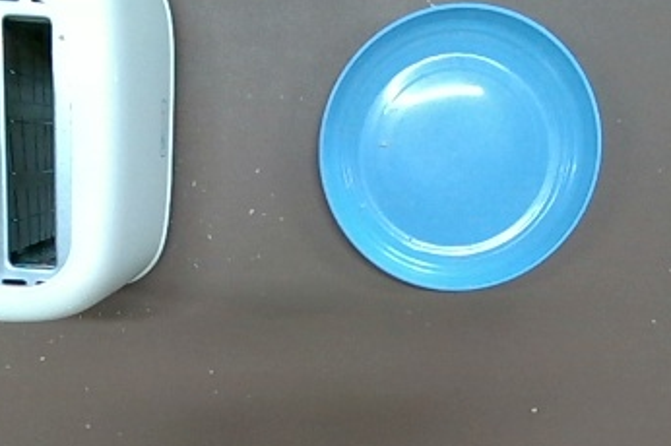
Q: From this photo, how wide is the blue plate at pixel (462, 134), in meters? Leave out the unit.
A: 0.196
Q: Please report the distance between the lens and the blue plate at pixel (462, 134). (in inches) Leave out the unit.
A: 21.2
